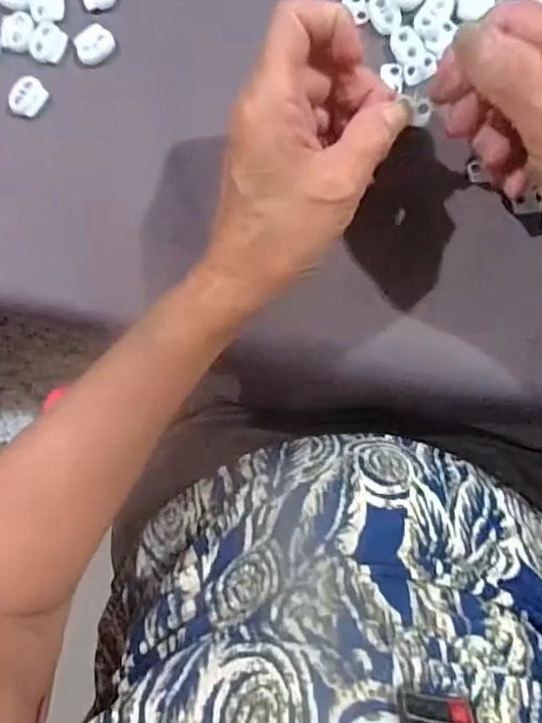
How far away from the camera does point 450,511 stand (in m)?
0.306

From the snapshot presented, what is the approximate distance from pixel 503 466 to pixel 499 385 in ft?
0.367

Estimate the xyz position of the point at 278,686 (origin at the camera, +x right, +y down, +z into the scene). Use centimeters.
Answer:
(0.3, 12.1, 21.2)

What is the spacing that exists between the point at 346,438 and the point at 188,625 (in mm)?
147

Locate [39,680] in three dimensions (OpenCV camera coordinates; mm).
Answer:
(-114, 157, 276)

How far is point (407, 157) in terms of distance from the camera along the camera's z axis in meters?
0.308

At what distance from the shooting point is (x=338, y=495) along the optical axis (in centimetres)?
31.1

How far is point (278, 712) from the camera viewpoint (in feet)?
0.665

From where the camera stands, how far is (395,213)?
0.310 metres

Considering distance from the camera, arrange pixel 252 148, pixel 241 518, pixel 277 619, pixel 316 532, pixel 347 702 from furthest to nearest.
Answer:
pixel 241 518 → pixel 316 532 → pixel 277 619 → pixel 252 148 → pixel 347 702

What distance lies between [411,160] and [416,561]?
0.688 feet

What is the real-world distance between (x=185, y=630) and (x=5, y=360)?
2.218ft

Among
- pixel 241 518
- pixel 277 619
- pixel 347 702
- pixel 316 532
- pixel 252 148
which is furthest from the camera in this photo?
pixel 241 518

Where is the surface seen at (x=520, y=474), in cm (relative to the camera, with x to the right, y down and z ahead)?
(16.6, 7.4, 38.2)

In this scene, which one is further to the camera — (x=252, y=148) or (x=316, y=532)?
(x=316, y=532)

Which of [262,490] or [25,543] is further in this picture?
[262,490]

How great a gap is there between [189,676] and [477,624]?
0.127 metres

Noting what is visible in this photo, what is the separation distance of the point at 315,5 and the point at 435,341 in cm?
17.0

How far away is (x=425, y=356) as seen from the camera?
304 millimetres

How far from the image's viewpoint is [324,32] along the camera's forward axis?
0.775ft

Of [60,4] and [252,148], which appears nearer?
[252,148]

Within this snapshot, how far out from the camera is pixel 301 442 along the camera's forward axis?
370mm

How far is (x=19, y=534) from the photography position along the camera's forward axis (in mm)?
264
